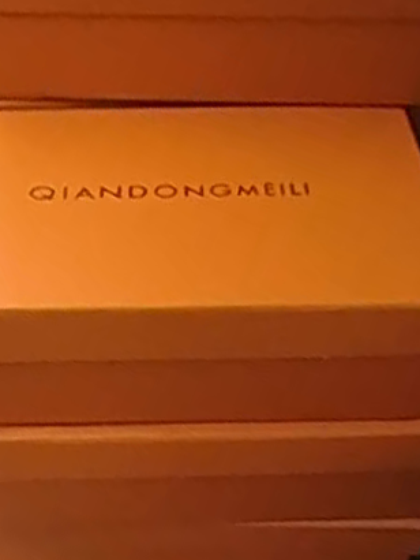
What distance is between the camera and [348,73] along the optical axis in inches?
21.42

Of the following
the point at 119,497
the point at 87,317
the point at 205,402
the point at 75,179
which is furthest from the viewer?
the point at 75,179

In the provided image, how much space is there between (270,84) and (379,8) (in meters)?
0.072

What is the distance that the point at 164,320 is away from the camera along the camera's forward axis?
1.369ft

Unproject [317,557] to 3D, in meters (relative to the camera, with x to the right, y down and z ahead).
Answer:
(0.071, 0.182, 0.570)

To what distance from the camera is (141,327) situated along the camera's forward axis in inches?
16.47

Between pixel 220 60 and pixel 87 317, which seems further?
pixel 220 60

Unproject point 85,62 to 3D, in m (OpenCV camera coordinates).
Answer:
(-0.073, -0.125, 0.522)

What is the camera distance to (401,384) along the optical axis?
46.2 cm

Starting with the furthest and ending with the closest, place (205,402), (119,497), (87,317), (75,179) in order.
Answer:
(75,179) → (119,497) → (205,402) → (87,317)

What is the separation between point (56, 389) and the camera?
1.472 feet

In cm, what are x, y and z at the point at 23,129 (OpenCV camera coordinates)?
(-11.3, -9.1, 53.9)

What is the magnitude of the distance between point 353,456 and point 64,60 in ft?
0.922

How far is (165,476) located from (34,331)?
0.444 ft

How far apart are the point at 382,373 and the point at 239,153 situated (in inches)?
7.20

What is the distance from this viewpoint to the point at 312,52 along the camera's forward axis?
0.525 metres

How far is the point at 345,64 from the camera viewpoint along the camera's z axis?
0.536 m

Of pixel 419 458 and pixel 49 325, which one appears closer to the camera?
pixel 49 325

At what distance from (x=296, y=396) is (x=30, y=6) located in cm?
25.7

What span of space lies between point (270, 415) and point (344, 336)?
0.070 meters

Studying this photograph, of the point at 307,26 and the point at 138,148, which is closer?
the point at 307,26

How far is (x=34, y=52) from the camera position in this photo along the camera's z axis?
1.695 ft

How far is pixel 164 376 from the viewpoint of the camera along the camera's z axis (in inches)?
17.55
